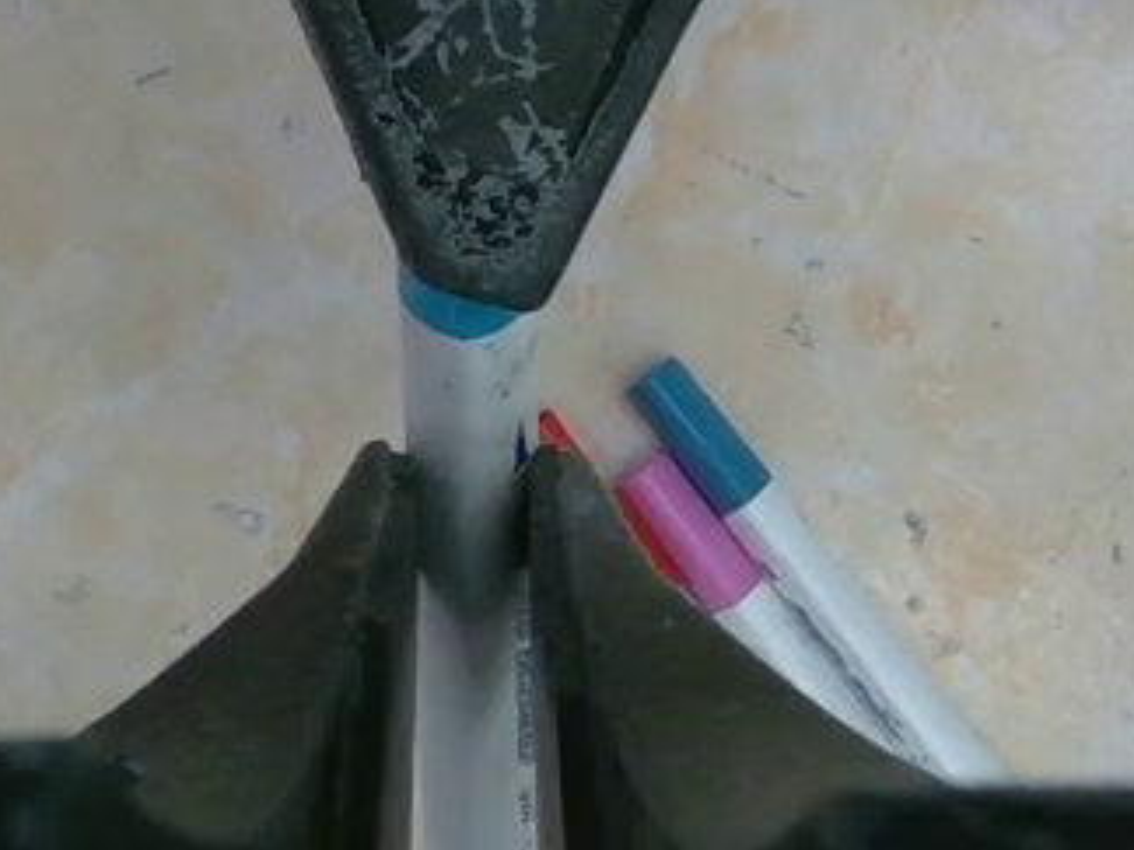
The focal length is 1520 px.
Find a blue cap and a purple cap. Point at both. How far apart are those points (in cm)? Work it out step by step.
Blue cap: at (687, 418), depth ~ 28.4 cm
Purple cap: at (698, 540), depth ~ 28.3 cm
Offset across the image ~ 2.3 cm
Depth offset = 28.4 - 28.3 = 0.1 cm
Distance = sqrt(offset across the image**2 + depth offset**2) = sqrt(2.3**2 + 0.1**2) = 2.3 cm
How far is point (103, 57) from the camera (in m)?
0.31
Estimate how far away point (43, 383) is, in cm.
30.8
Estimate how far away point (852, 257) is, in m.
0.29
